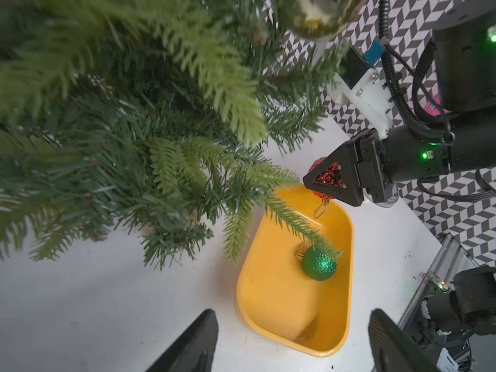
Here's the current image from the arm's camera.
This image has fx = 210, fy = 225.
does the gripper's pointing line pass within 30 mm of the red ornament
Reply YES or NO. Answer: NO
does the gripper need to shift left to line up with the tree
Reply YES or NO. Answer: YES
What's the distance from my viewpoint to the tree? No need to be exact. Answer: 112 mm
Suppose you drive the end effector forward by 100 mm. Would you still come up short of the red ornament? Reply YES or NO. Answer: YES
